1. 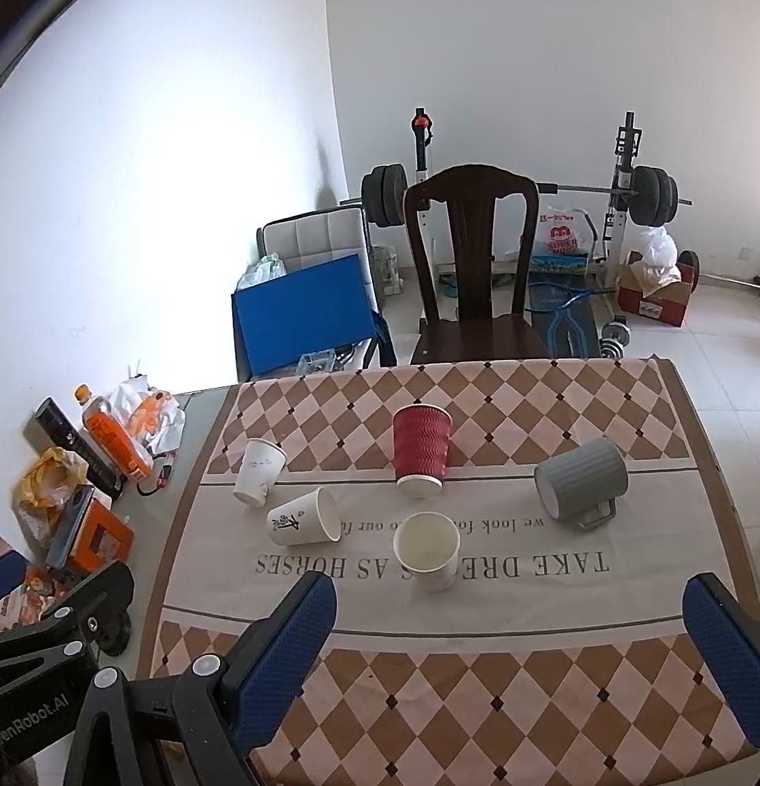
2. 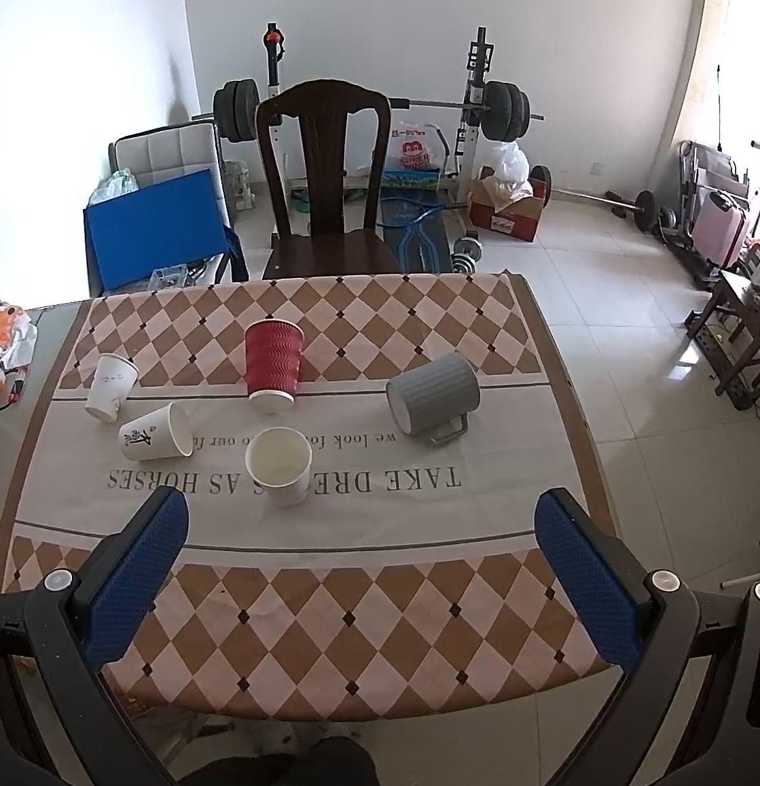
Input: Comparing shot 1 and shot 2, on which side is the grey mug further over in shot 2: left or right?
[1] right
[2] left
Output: 2
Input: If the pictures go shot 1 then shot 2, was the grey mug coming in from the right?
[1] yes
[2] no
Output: 1
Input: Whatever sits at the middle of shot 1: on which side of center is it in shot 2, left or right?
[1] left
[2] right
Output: 1
